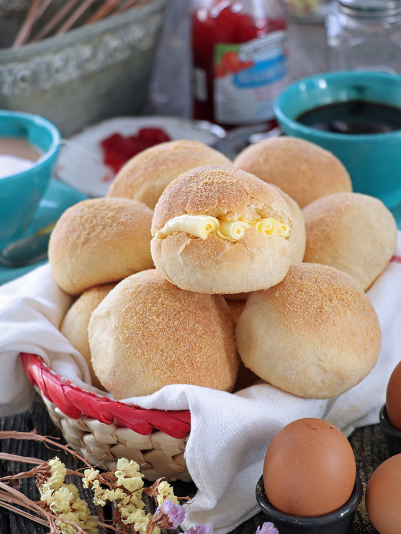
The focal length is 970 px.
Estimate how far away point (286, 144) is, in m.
0.63
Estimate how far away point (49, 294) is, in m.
0.58
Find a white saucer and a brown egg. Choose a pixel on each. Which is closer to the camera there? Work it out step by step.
White saucer: at (91, 154), depth ≈ 87.0 cm
Brown egg: at (309, 469), depth ≈ 45.3 cm
Comparison: 45.3 < 87.0
Closer to the camera: brown egg
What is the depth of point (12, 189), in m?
0.70
